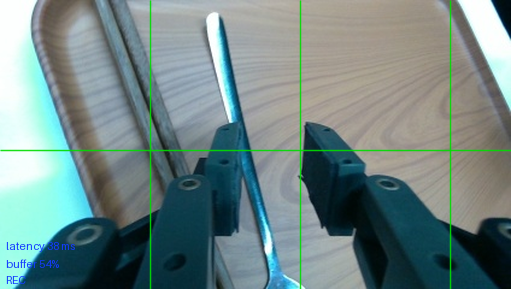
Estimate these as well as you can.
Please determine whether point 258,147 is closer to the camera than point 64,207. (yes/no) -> no
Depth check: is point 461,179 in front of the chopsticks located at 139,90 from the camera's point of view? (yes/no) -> no
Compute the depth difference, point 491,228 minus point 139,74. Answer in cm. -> -5.5 cm
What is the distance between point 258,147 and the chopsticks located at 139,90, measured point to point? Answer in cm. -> 6.2 cm
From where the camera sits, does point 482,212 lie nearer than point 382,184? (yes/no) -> no
